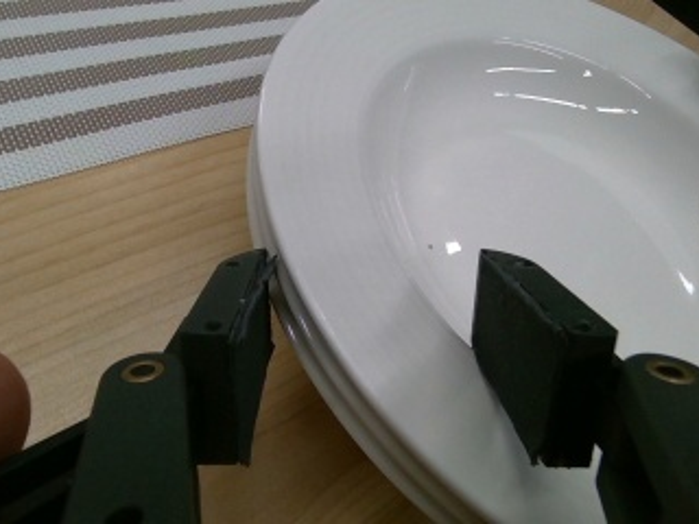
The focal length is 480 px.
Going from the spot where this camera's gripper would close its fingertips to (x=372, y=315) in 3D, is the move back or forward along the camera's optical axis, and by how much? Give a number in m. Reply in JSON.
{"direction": "back", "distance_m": 0.026}

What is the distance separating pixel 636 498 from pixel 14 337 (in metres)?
0.138

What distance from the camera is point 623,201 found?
187mm

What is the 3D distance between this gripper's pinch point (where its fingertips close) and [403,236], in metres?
0.029

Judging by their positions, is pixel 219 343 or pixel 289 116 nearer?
pixel 219 343

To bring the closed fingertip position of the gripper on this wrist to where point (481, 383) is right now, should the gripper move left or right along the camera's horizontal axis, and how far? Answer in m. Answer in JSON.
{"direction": "right", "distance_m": 0.019}

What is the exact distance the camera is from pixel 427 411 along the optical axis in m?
0.082

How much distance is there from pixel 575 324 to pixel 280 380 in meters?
0.087

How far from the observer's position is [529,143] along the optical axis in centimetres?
18.9

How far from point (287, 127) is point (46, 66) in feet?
0.411

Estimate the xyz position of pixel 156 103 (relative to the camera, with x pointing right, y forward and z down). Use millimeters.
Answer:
(-73, 175, -60)

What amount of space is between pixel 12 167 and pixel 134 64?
65 mm

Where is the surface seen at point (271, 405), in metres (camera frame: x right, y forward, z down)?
(-0.022, 0.130, 0.040)

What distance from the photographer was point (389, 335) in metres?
0.087

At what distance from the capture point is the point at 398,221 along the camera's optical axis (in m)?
0.138

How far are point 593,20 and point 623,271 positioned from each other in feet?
0.355

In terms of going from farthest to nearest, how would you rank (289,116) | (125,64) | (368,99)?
(125,64) → (368,99) → (289,116)

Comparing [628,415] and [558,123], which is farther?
[558,123]

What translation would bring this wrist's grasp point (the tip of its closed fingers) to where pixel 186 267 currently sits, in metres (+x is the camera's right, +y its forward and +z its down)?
(-0.056, 0.031, -0.006)

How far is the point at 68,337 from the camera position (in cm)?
12.4

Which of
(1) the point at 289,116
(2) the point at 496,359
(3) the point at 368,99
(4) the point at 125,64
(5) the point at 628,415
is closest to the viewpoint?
(5) the point at 628,415

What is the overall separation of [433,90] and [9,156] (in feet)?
0.466

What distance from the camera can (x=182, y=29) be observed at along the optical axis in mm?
203

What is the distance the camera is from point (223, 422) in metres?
0.071

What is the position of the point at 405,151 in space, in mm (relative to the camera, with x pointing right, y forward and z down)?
(18, 158, -37)

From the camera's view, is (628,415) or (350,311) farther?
(350,311)

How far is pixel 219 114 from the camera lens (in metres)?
0.182
